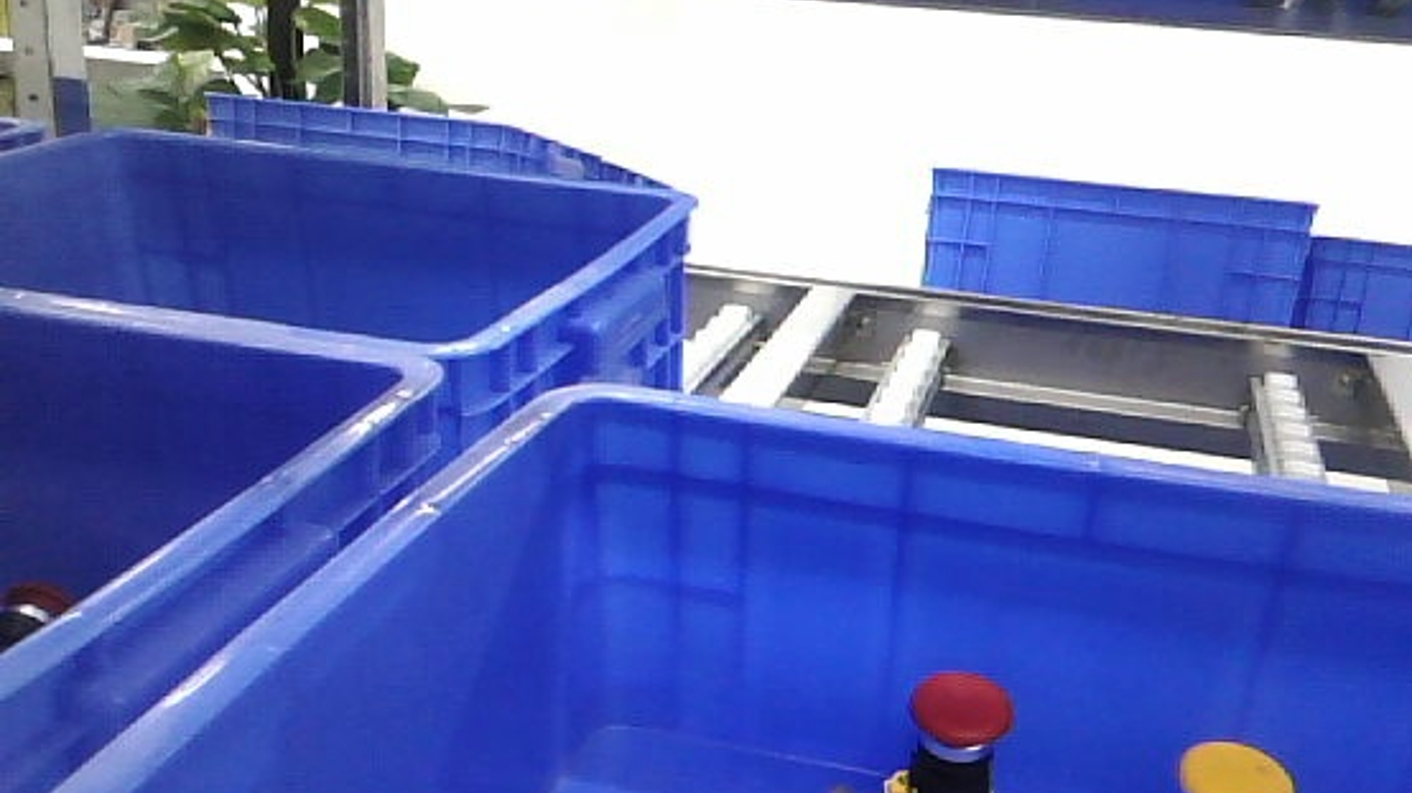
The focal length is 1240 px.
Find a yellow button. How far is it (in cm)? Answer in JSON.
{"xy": [1237, 784], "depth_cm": 41.8}
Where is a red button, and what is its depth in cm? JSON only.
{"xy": [964, 712], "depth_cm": 44.6}
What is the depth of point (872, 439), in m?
0.46
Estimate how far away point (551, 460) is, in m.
0.46
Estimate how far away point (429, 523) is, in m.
0.39
